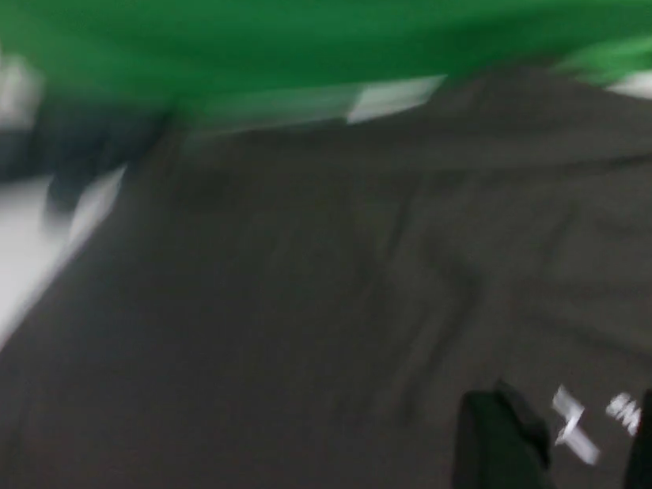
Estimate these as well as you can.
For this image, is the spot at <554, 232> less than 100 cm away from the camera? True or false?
true
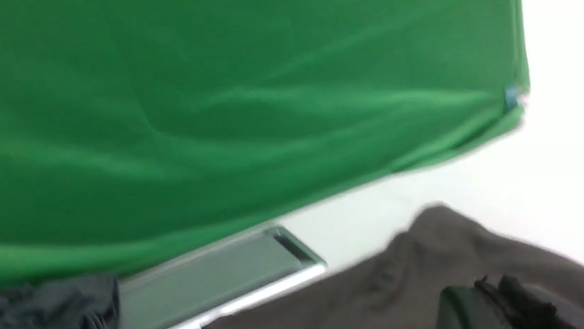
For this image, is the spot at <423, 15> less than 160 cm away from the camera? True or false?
true
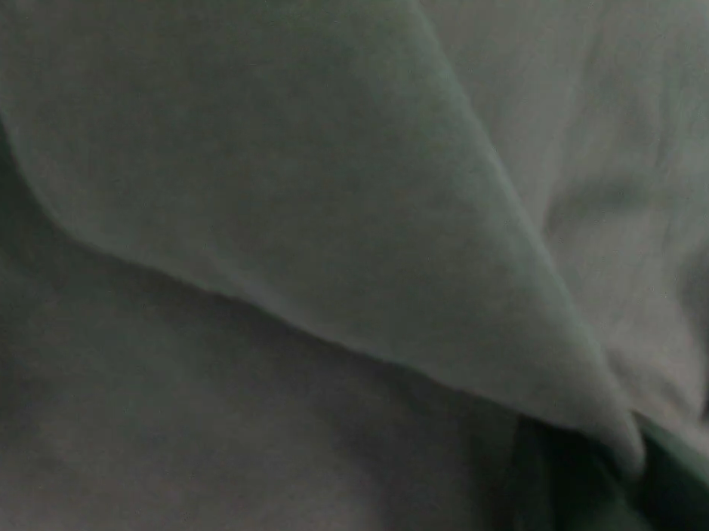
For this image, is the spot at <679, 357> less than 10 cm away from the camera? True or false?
false
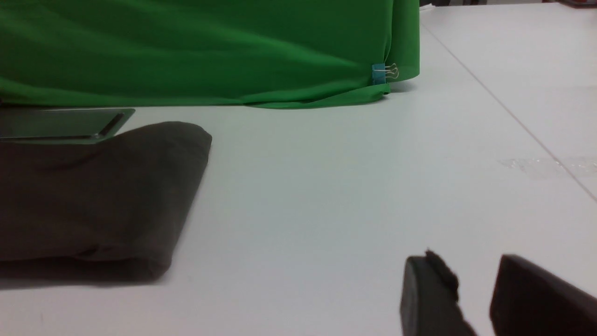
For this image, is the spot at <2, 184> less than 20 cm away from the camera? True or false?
false
